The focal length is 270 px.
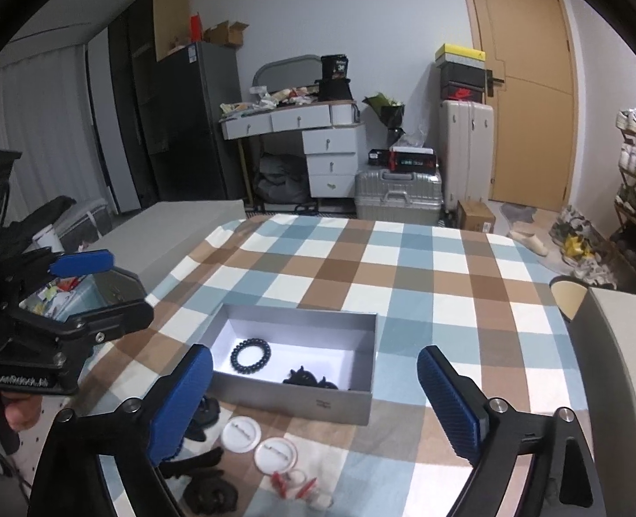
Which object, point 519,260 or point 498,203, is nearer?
point 519,260

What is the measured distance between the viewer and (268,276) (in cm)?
46.1

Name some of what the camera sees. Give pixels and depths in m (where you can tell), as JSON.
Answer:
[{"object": "black coil hair tie", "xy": [251, 355]}, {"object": "grey open box", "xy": [301, 400], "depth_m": 0.214}]

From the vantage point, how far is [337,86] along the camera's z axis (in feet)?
4.658

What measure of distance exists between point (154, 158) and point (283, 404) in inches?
101.79

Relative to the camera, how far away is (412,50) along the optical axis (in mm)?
1416

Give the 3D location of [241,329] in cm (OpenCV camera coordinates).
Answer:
(-9.6, 8.8, 32.3)

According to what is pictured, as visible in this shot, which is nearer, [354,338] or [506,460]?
[506,460]

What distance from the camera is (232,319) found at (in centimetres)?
31.6

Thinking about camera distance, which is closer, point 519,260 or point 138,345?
point 138,345

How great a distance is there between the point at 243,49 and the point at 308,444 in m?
2.540

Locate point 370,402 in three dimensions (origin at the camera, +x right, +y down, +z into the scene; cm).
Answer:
(4.3, 11.7, 19.7)

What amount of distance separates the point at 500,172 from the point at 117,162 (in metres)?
3.636

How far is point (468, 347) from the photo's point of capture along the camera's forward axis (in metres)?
0.282

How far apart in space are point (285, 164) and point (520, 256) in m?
1.807

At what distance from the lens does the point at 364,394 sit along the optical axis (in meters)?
0.192

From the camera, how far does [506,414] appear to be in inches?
2.22

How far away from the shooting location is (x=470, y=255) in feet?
1.476
